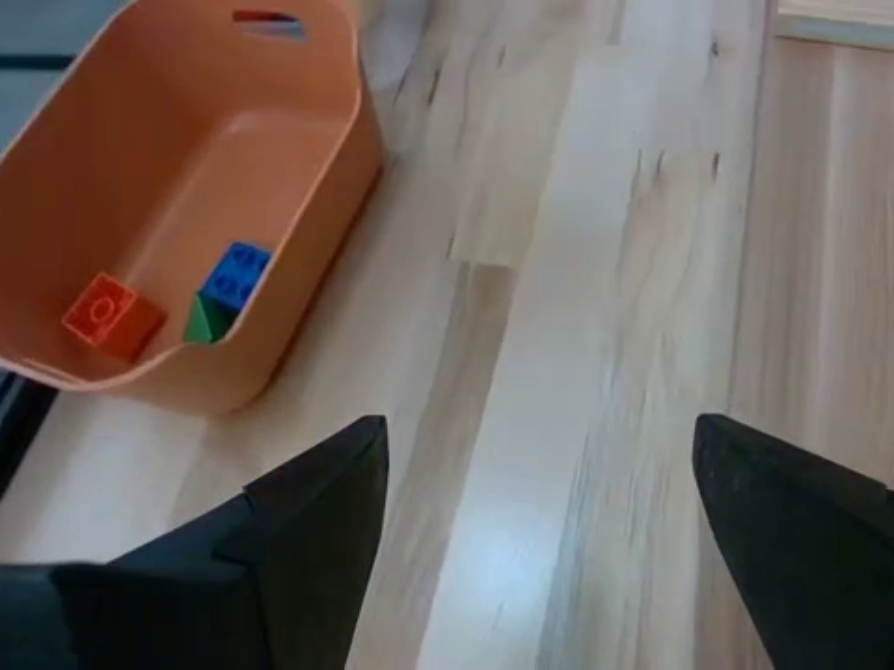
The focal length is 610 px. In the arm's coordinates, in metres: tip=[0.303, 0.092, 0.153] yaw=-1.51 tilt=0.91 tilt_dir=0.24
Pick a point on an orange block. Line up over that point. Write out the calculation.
Orange block: pixel (114, 319)
Going straight down, the gripper lands at: (597, 578)
Offset right in the image ≈ -0.223 m
Offset up in the image ≈ 0.124 m
Image right, in the arm's axes = (cos(yaw), sin(yaw)) = (cos(-1.51), sin(-1.51)) = (0.061, -0.998)
Image up, in the arm's axes = (-sin(yaw), cos(yaw)) = (0.998, 0.061)
Move = offset right · image right + offset up · image up = -0.223 · (0.061, -0.998) + 0.124 · (0.998, 0.061) = (0.110, 0.230) m
New position = tip + move = (0.303, 0.092) + (0.110, 0.230) = (0.413, 0.322) m
Distance to move = √(0.110² + 0.230²) = 0.255 m
Lined up before moving (within 0.02 m)? 0.255 ≥ 0.02, so no
